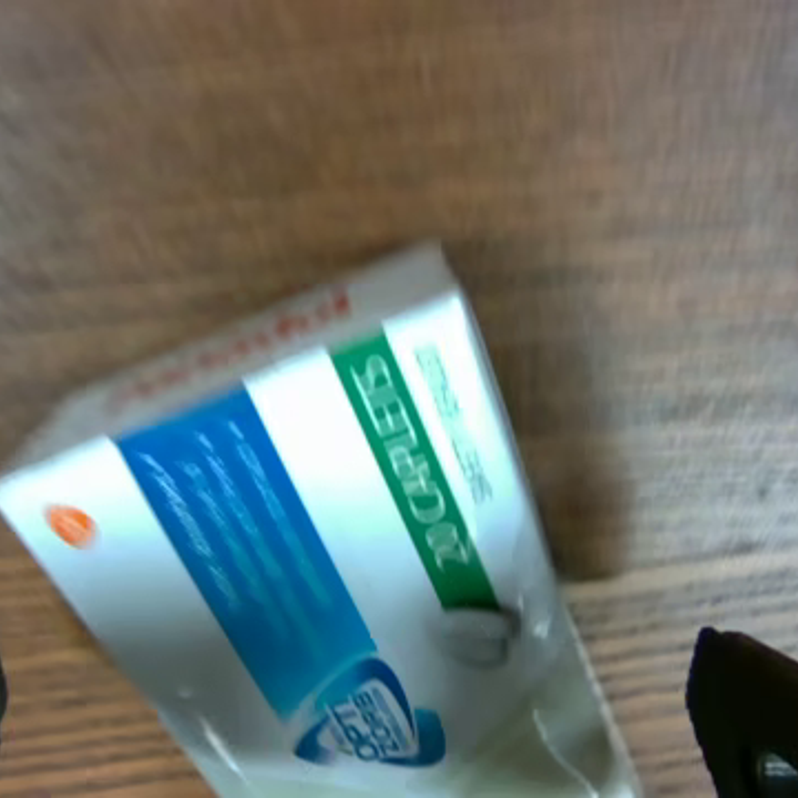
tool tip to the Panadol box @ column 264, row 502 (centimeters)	3.5
